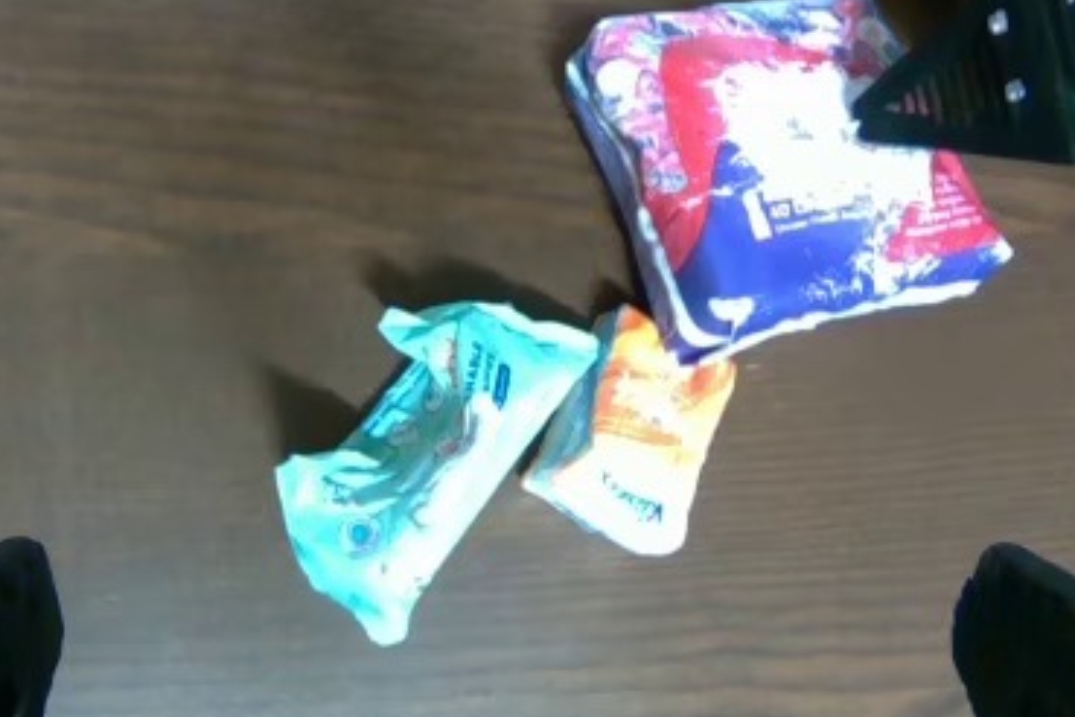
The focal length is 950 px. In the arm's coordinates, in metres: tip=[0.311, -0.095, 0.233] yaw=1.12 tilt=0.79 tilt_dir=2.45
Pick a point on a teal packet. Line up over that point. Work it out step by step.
Teal packet: at (383, 496)
Where the gripper would land: (340, 566)
Offset right in the picture ≈ 0.012 m
Offset up in the picture ≈ 0.021 m
Picture right, in the arm's axes = (cos(yaw), sin(yaw)) = (cos(1.12), sin(1.12)) = (0.436, 0.900)
Picture up, in the arm's axes = (-sin(yaw), cos(yaw)) = (-0.900, 0.436)
Move = offset right × picture right + offset up × picture up = 0.012 × (0.436, 0.900) + 0.021 × (-0.900, 0.436) = (-0.014, 0.020) m
Goal = tip + move = (0.311, -0.095) + (-0.014, 0.020) = (0.297, -0.075) m
Length of the move = √((-0.014)² + 0.020²) = 0.024 m
Lined up already (within 0.02 m)? 0.024 ≥ 0.02, so no
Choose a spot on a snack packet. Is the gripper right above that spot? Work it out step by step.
Snack packet: at (616, 473)
Where the gripper would land: (340, 566)
Offset right in the picture ≈ 0.089 m
Offset up in the picture ≈ 0.031 m
Picture right, in the arm's axes = (cos(yaw), sin(yaw)) = (cos(1.12), sin(1.12)) = (0.436, 0.900)
Picture up, in the arm's axes = (-sin(yaw), cos(yaw)) = (-0.900, 0.436)
Move = offset right × picture right + offset up × picture up = 0.089 × (0.436, 0.900) + 0.031 × (-0.900, 0.436) = (0.011, 0.094) m
Goal = tip + move = (0.311, -0.095) + (0.011, 0.094) = (0.322, -0.001) m
Length of the move = √(0.011² + 0.094²) = 0.095 m
Lined up (within 0.02 m)? 0.095 ≥ 0.02, so no
